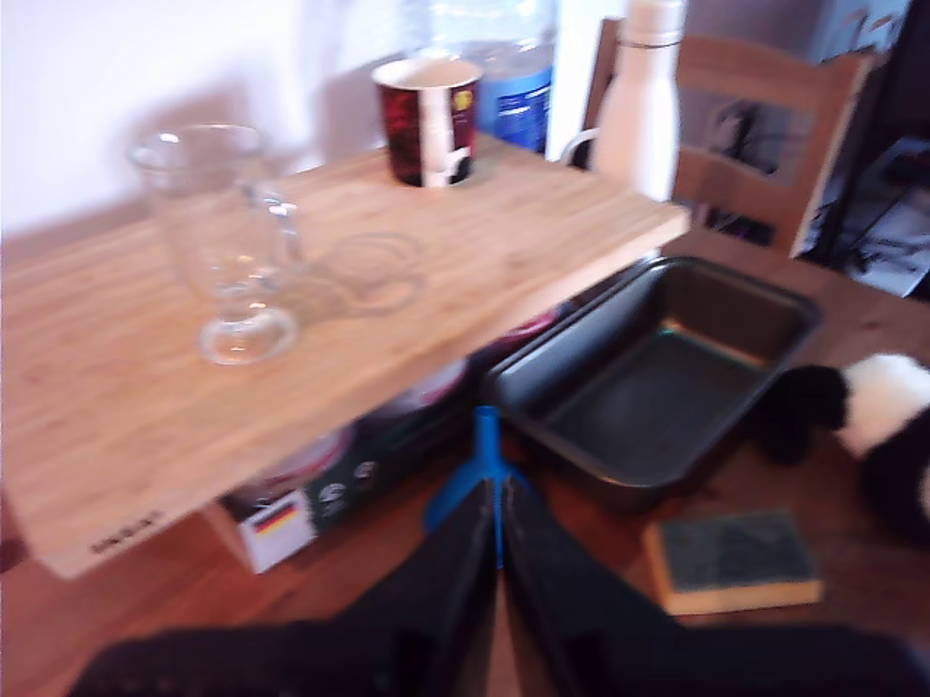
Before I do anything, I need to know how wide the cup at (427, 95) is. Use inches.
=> ~2.8 in
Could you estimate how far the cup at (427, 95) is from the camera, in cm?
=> ~47.5 cm
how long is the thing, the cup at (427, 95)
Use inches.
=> ~4.1 in
